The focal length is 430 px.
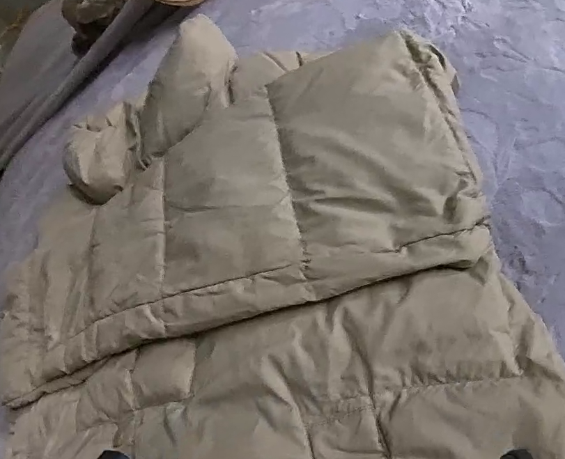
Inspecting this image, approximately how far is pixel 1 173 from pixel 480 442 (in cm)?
99.5

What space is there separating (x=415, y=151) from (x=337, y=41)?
184 mm

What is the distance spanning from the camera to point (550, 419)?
0.141 meters

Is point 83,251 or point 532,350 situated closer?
point 532,350

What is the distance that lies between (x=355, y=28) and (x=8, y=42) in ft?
5.809

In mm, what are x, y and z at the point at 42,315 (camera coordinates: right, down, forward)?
(-250, 75, 388)

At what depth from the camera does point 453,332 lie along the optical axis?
18.1cm

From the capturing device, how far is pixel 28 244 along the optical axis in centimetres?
54.5

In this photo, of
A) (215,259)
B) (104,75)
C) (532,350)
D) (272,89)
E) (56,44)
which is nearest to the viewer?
(532,350)

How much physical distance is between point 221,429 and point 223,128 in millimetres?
200

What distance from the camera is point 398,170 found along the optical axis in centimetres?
22.4

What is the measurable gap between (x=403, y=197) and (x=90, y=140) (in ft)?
1.091

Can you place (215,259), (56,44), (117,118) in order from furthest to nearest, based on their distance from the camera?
1. (56,44)
2. (117,118)
3. (215,259)

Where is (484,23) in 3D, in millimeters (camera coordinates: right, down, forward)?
(148, -170, 280)

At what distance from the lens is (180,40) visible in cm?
35.0

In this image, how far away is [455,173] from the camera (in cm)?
21.5

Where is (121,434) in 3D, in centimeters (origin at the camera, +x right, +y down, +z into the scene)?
(-11.8, 14.0, 26.5)

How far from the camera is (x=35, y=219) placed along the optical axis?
0.562 meters

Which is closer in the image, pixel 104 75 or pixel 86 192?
pixel 86 192

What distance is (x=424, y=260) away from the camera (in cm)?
20.1

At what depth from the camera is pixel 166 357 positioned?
0.890 ft

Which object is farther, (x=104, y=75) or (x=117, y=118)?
(x=104, y=75)

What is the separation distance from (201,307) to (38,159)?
1.920ft
